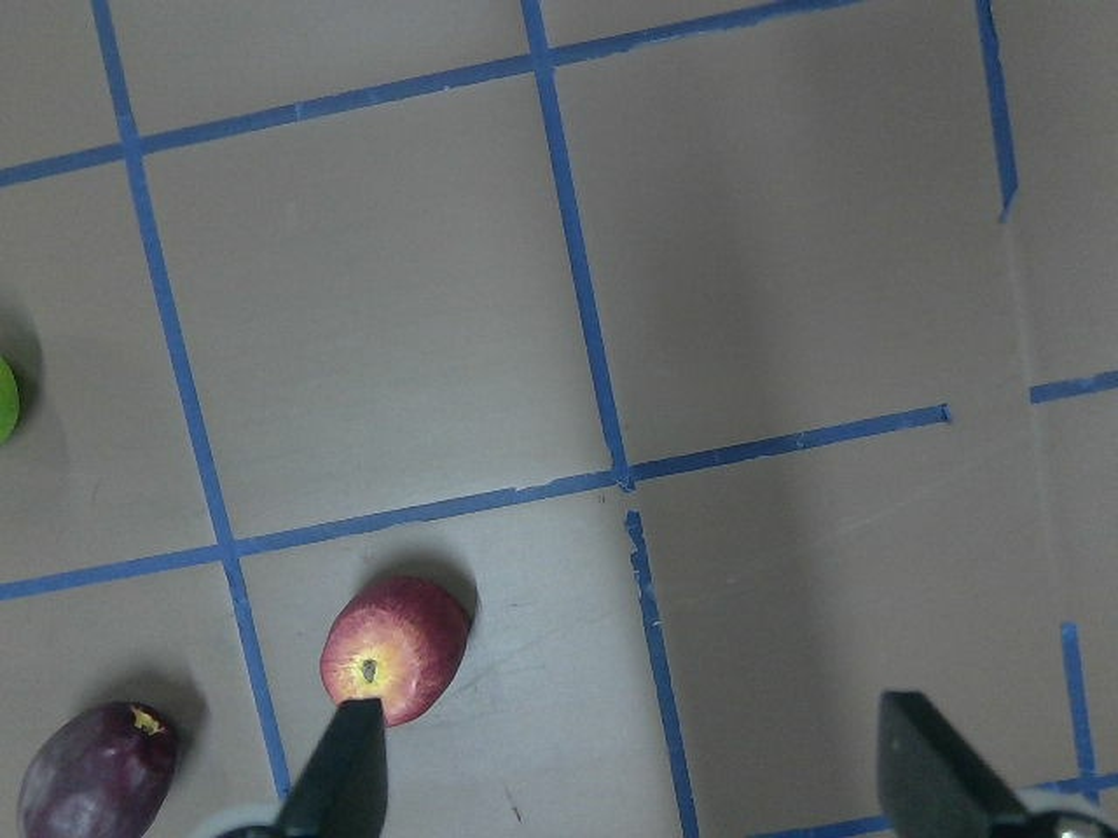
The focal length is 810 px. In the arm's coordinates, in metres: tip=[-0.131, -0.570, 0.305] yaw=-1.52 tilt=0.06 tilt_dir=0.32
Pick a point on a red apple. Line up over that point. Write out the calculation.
Red apple: pixel (393, 650)
Going straight down, the gripper lands at: (597, 489)
Gap right in the picture ≈ -0.108 m
Gap up in the picture ≈ -0.074 m
Picture right, in the arm's axes = (cos(yaw), sin(yaw)) = (cos(-1.52), sin(-1.52)) = (0.051, -0.999)
Picture up, in the arm's axes = (-sin(yaw), cos(yaw)) = (0.999, 0.051)
Move = gap right * picture right + gap up * picture up = -0.108 * (0.051, -0.999) + (-0.074) * (0.999, 0.051) = (-0.079, 0.104) m
Goal = tip + move = (-0.131, -0.570) + (-0.079, 0.104) = (-0.210, -0.466) m
Length of the move = sqrt((-0.079)^2 + 0.104^2) = 0.131 m
Already lined up (within 0.02 m)? 0.131 >= 0.02, so no
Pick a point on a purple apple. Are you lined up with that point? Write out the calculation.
Purple apple: pixel (98, 769)
Going straight down, the gripper lands at: (597, 489)
Gap right in the picture ≈ -0.274 m
Gap up in the picture ≈ -0.141 m
Picture right, in the arm's axes = (cos(yaw), sin(yaw)) = (cos(-1.52), sin(-1.52)) = (0.051, -0.999)
Picture up, in the arm's axes = (-sin(yaw), cos(yaw)) = (0.999, 0.051)
Move = gap right * picture right + gap up * picture up = -0.274 * (0.051, -0.999) + (-0.141) * (0.999, 0.051) = (-0.155, 0.267) m
Goal = tip + move = (-0.131, -0.570) + (-0.155, 0.267) = (-0.286, -0.303) m
Length of the move = sqrt((-0.155)^2 + 0.267^2) = 0.309 m
Lined up (within 0.02 m)? 0.309 >= 0.02, so no
